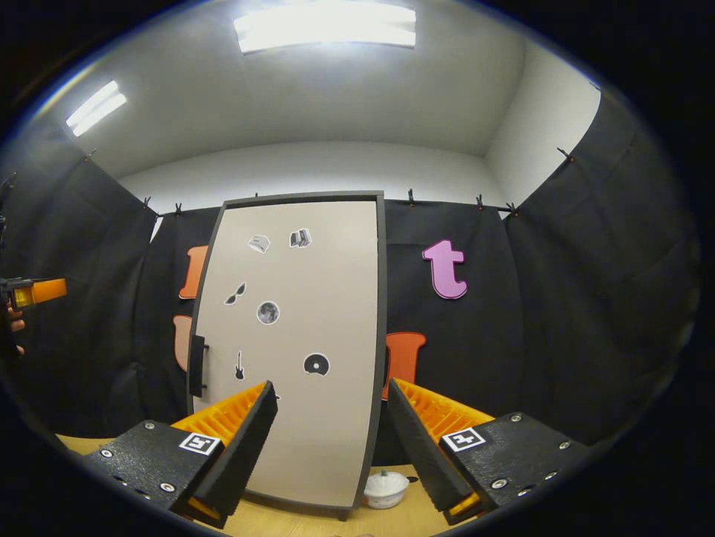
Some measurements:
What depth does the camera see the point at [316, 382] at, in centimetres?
34.1 centimetres
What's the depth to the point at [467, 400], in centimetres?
67.2 centimetres
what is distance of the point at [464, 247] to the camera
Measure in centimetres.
92.7 centimetres
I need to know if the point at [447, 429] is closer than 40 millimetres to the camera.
nope
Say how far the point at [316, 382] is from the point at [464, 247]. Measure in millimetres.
835 millimetres
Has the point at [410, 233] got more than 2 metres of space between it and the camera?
nope
